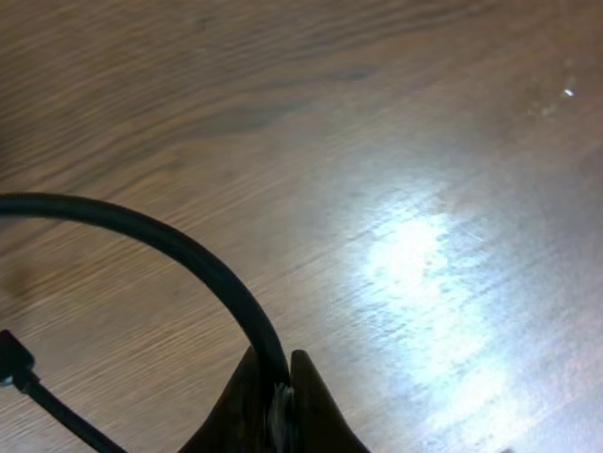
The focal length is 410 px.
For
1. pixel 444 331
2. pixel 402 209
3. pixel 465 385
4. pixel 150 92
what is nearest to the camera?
pixel 150 92

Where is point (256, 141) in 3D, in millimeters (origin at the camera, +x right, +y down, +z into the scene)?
(-21, -39, 189)

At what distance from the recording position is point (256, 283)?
0.690 ft

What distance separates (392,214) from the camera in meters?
0.223

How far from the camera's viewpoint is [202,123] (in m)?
0.179

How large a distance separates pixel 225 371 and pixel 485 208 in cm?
17.4

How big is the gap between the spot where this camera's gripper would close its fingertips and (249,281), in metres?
0.116

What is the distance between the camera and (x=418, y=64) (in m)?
0.202

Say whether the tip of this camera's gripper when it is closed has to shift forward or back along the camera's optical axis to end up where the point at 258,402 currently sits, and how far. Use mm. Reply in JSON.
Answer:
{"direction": "back", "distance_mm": 25}

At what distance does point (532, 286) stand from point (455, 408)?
0.098m

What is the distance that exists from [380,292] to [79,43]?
7.46 inches

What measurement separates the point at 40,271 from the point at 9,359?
4.1 centimetres

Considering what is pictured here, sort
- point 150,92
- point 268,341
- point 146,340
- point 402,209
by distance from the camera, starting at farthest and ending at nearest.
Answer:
point 402,209, point 146,340, point 150,92, point 268,341

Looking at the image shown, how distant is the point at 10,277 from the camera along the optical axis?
173 mm

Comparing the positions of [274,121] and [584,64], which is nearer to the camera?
[274,121]

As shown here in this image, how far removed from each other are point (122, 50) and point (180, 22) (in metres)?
0.026

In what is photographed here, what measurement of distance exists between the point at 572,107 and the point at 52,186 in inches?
10.82

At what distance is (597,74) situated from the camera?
0.776 ft

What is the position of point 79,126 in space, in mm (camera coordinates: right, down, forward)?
(-92, -41, 164)

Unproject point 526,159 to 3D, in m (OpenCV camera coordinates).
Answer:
(0.129, -0.039, 0.239)

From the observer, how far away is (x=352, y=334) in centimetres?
23.8

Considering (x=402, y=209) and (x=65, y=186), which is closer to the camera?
(x=65, y=186)

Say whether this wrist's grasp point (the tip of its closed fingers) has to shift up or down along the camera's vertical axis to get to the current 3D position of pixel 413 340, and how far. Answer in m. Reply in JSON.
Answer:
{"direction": "down", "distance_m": 0.036}

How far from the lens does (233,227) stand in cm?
19.7

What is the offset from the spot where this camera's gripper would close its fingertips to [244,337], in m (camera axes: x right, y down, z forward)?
(-0.026, 0.025, 0.122)

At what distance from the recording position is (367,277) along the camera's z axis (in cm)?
23.0
